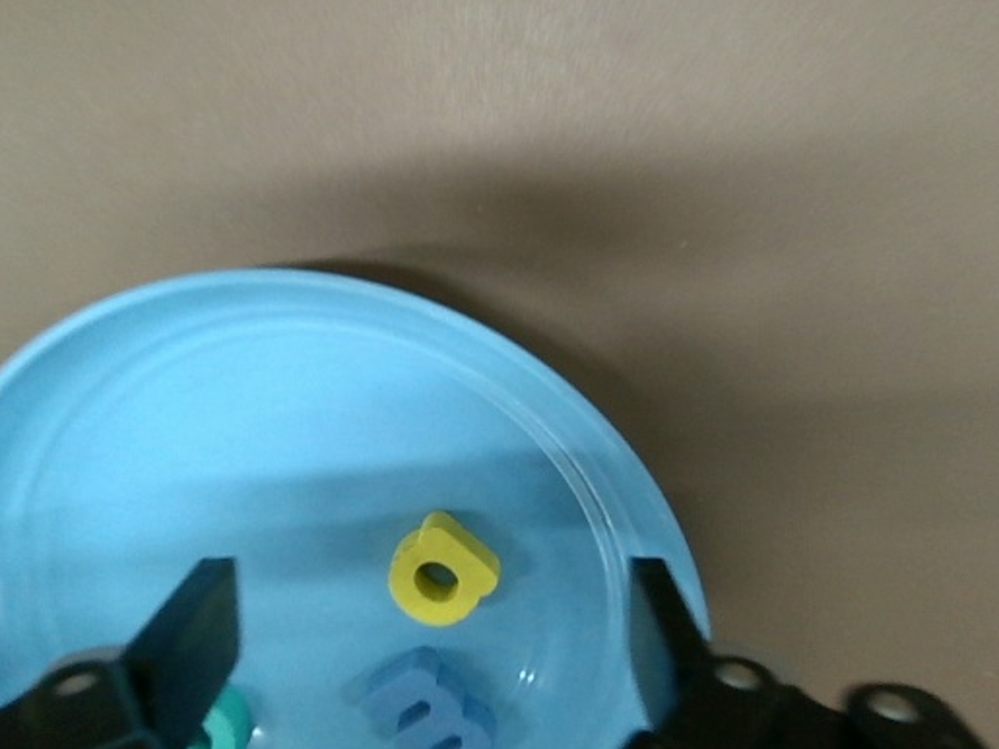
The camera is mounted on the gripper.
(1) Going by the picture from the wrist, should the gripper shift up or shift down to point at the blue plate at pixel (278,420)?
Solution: up
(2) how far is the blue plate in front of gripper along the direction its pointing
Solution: approximately 3.0 cm
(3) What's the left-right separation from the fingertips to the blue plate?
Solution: left 4.2 cm
